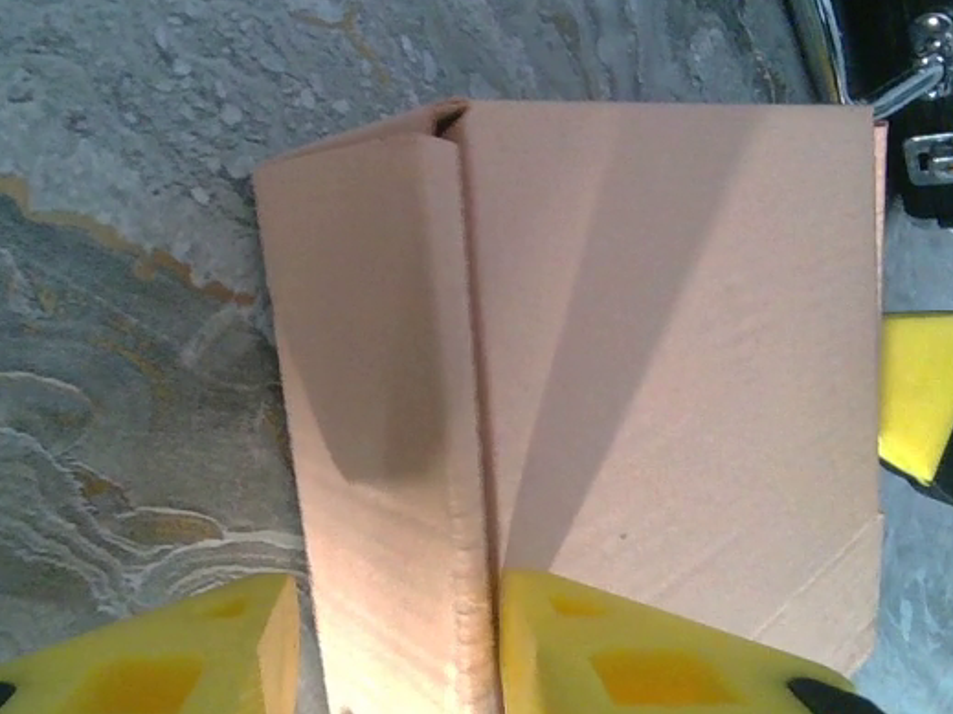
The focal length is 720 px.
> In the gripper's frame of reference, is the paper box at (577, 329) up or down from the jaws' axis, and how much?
Up 3.2 centimeters.
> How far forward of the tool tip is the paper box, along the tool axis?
1.8 centimeters.
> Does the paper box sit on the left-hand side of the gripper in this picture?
Nope.
